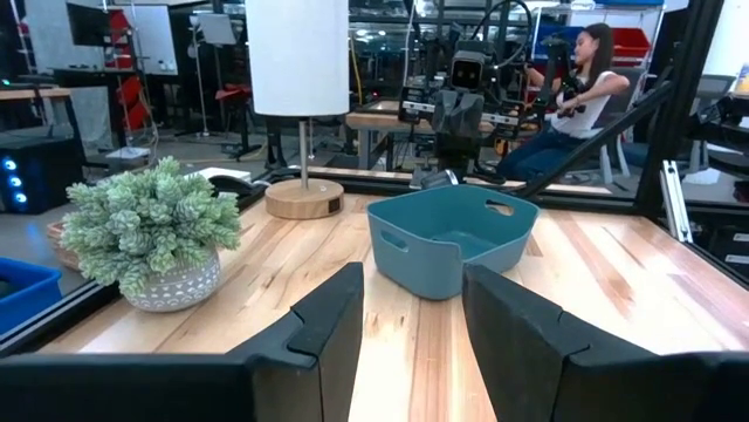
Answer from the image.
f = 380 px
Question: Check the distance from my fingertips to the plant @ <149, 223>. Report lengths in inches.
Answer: 11.9

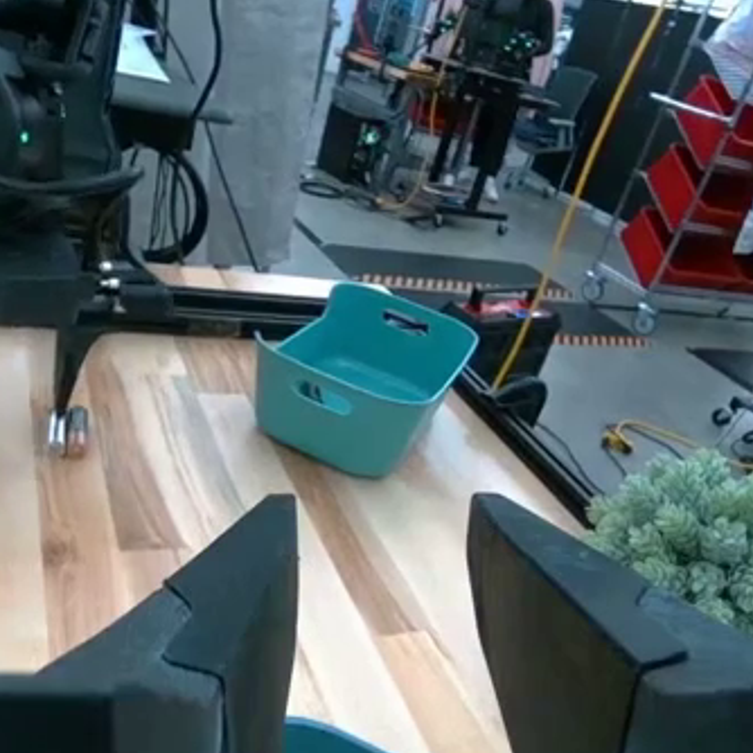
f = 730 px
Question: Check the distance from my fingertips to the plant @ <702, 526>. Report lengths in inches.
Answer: 13.3

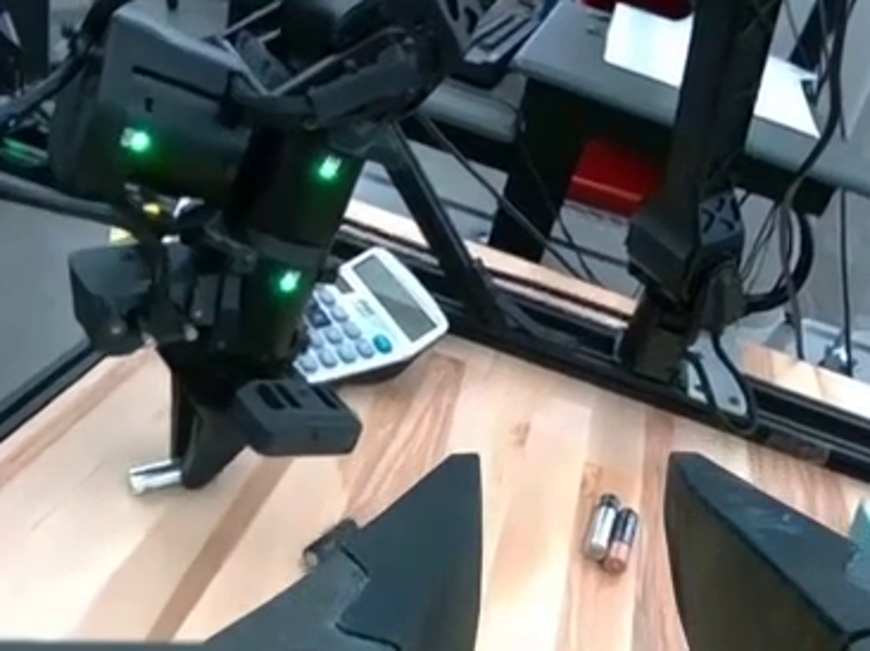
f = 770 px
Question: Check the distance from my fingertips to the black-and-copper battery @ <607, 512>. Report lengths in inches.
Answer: 15.7

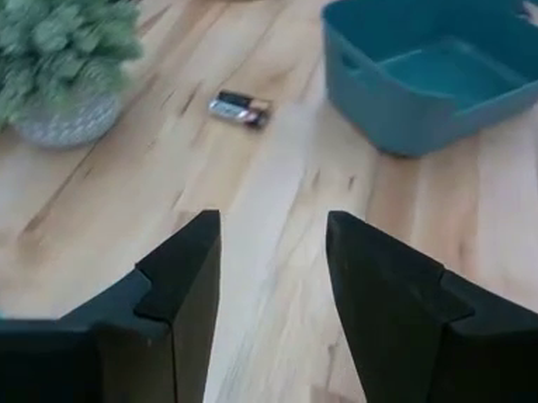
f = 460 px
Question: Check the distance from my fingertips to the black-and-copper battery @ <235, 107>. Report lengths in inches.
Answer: 11.7

